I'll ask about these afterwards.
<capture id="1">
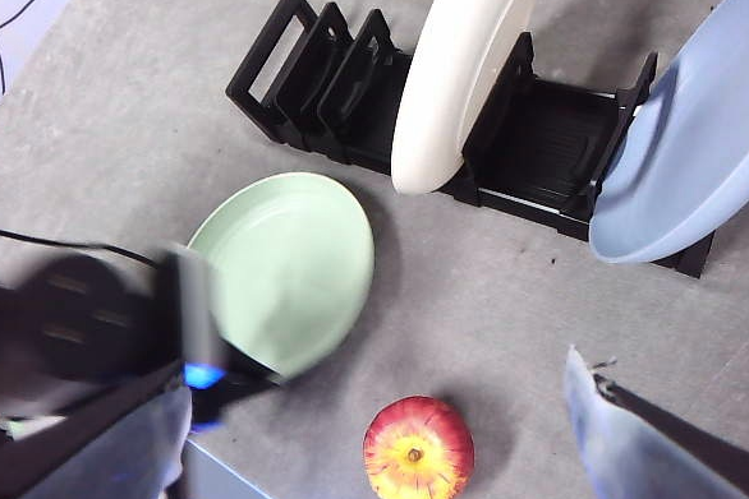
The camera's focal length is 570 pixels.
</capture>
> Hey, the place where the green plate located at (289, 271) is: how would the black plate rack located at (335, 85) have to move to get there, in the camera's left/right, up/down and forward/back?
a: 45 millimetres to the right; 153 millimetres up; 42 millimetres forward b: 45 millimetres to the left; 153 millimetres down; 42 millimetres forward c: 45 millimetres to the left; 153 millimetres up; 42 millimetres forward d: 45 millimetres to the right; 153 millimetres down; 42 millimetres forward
b: 45 millimetres to the left; 153 millimetres down; 42 millimetres forward
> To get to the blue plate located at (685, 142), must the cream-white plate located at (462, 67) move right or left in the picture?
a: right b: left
a: right
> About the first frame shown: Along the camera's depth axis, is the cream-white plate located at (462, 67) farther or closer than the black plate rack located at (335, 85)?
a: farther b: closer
b: closer
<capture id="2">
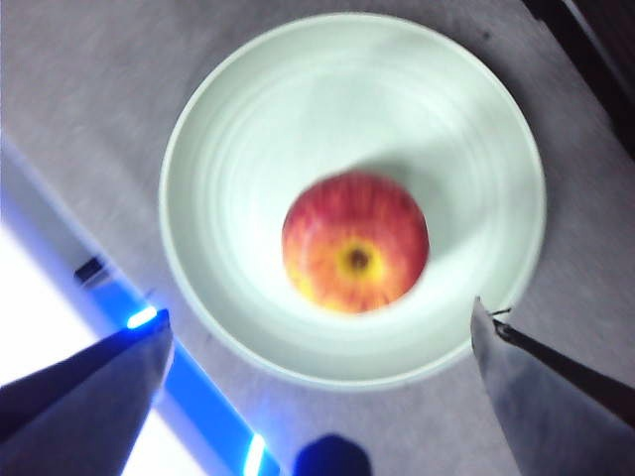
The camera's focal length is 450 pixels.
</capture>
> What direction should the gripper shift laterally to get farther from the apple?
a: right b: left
b: left
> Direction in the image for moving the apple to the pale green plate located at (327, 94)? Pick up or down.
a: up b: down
a: up
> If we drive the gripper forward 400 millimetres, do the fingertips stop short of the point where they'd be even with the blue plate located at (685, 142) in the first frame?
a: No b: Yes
a: No
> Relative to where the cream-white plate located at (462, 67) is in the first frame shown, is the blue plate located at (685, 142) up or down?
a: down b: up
a: down
